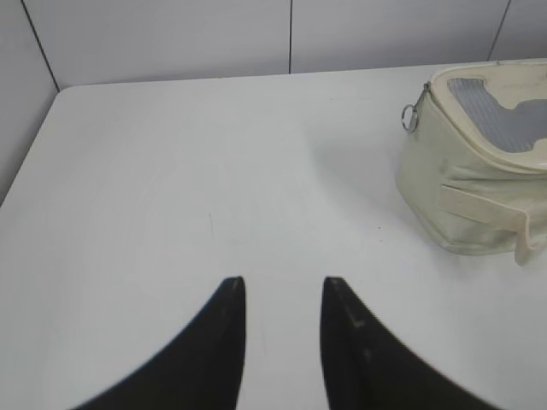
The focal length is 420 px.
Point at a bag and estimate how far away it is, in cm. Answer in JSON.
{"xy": [466, 179], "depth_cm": 38.7}
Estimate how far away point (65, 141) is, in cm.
62.5
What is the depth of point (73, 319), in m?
0.420
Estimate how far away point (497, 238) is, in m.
0.421
